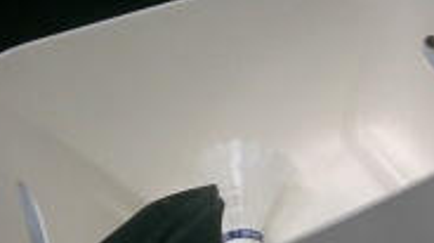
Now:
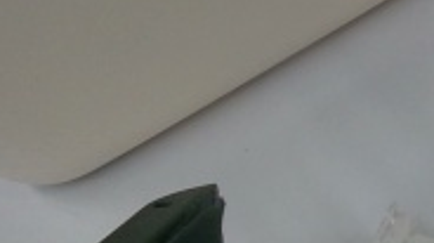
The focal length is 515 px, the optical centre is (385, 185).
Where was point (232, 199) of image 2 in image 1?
out of view
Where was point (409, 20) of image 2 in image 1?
out of view
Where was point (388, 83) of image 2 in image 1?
out of view
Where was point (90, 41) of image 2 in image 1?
out of view
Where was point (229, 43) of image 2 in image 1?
out of view
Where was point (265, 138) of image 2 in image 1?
out of view
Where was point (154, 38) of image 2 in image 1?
out of view
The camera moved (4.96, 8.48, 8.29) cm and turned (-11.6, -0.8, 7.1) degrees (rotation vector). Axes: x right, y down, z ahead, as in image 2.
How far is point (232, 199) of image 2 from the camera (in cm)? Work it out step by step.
Same point in image 1: out of view, so can't triangulate
Depth by eye ≈ 21.5 cm
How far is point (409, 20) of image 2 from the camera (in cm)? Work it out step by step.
Same point in image 1: out of view, so can't triangulate
Depth by eye ≈ 25.9 cm
